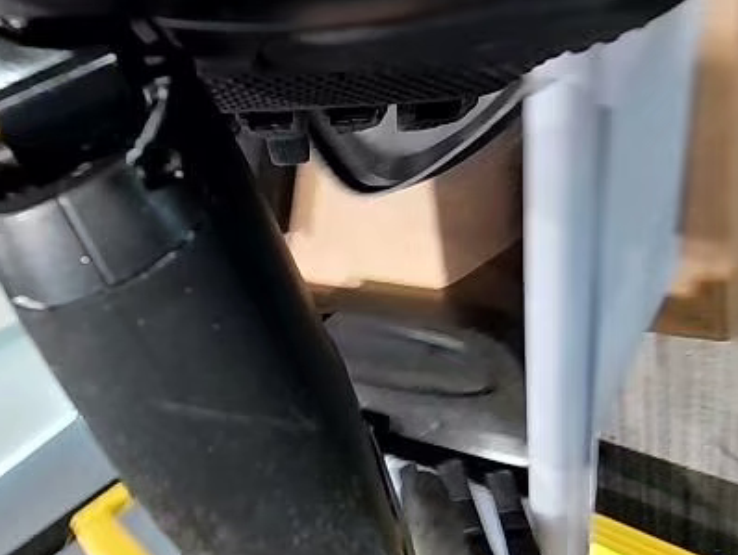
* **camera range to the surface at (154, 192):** 59 millimeters
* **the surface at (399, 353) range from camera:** 400 millimeters
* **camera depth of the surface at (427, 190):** 337 millimeters
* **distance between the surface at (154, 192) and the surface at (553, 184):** 178 millimeters
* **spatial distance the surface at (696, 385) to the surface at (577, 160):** 614 millimeters
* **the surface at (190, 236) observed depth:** 62 millimeters
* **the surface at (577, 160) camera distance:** 208 millimeters
